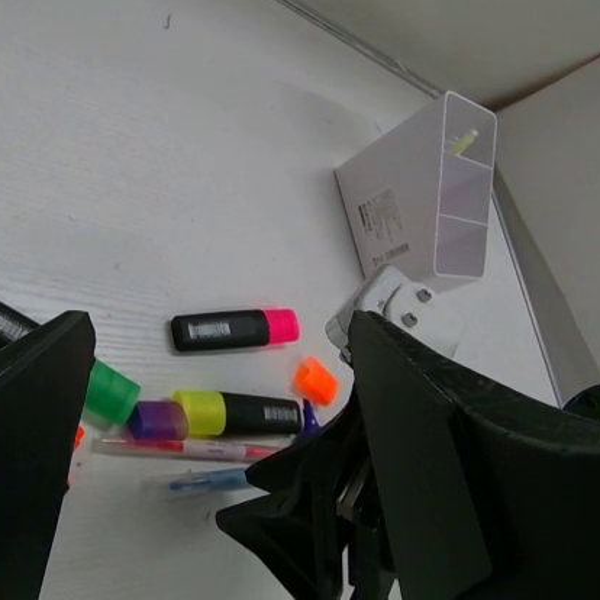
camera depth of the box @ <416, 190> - 49.3 centimeters
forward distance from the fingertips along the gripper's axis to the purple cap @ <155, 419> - 5.0 centimeters
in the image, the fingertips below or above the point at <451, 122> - below
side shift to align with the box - 15.9 centimeters to the right
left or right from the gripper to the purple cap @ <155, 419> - left
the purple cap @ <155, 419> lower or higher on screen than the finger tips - lower
